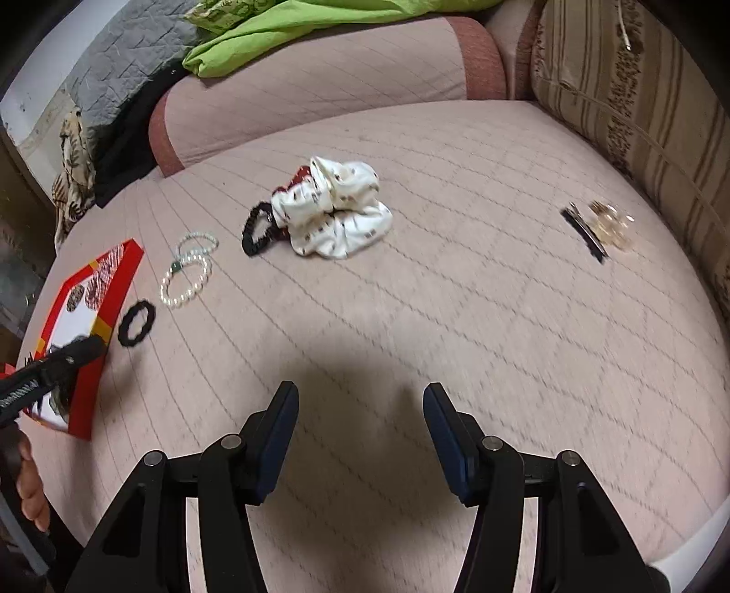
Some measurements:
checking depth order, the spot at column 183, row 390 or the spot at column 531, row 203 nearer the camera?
the spot at column 183, row 390
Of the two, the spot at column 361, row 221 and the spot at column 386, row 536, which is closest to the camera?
the spot at column 386, row 536
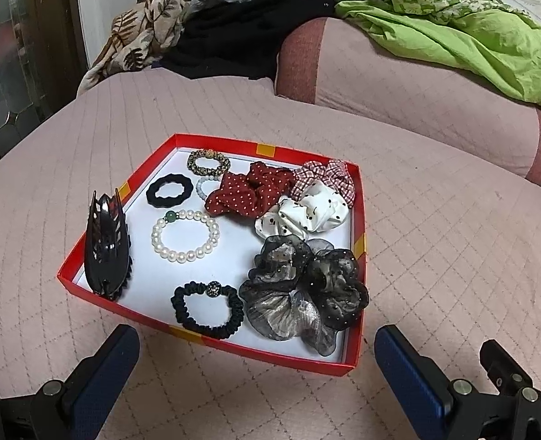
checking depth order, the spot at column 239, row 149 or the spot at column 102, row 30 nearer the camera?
the spot at column 239, row 149
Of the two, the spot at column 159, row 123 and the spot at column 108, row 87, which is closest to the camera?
the spot at column 159, row 123
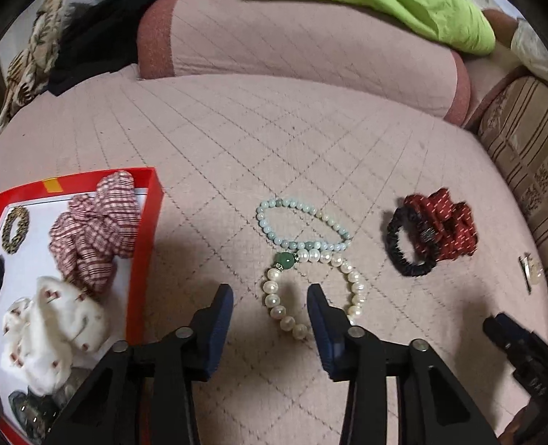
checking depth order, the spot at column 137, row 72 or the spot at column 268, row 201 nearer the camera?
the spot at column 268, row 201
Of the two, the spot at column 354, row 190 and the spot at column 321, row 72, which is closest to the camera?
the spot at column 354, row 190
